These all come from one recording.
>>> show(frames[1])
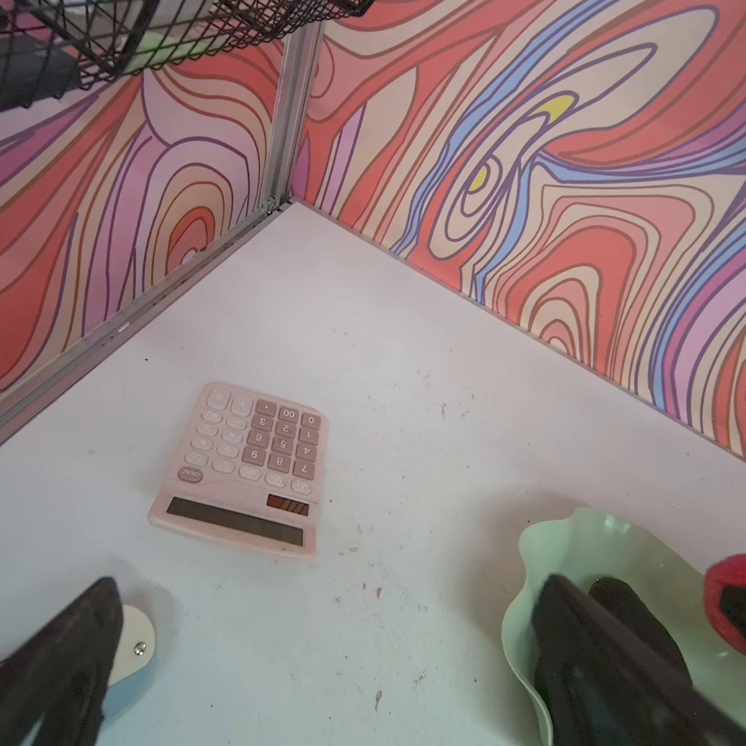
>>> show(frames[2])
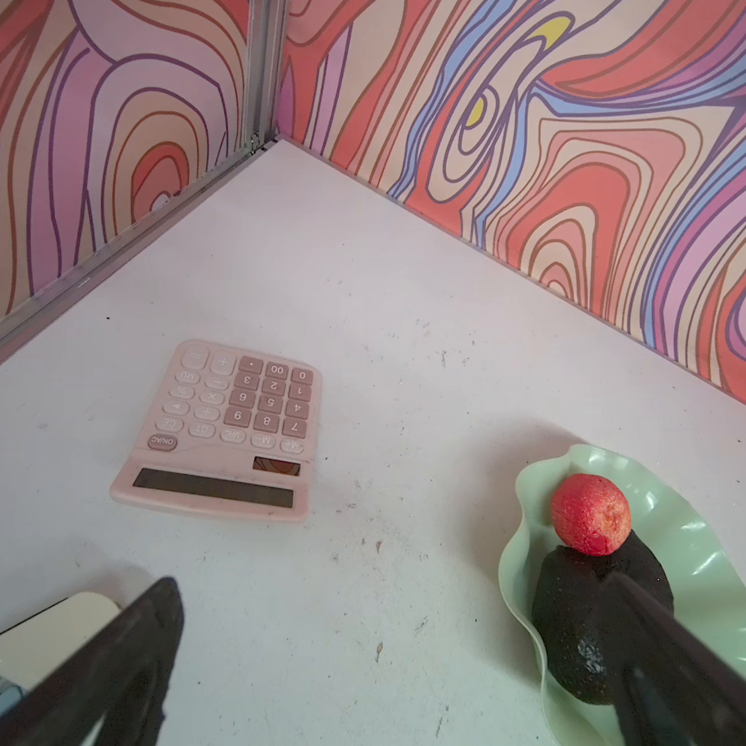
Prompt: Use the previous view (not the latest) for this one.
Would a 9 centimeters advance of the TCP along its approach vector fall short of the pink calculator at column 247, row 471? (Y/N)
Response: Y

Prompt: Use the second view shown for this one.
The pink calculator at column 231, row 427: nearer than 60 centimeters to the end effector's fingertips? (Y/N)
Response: Y

